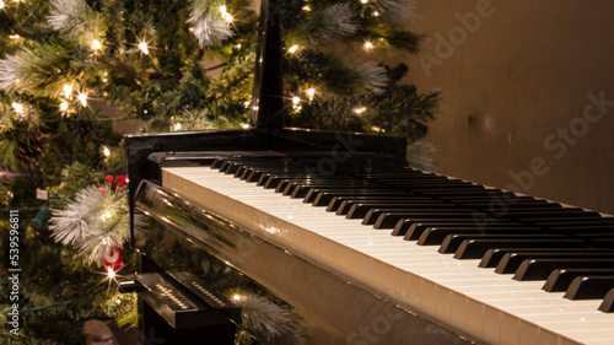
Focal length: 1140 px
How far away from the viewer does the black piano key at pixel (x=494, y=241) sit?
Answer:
I'd say 64 centimeters.
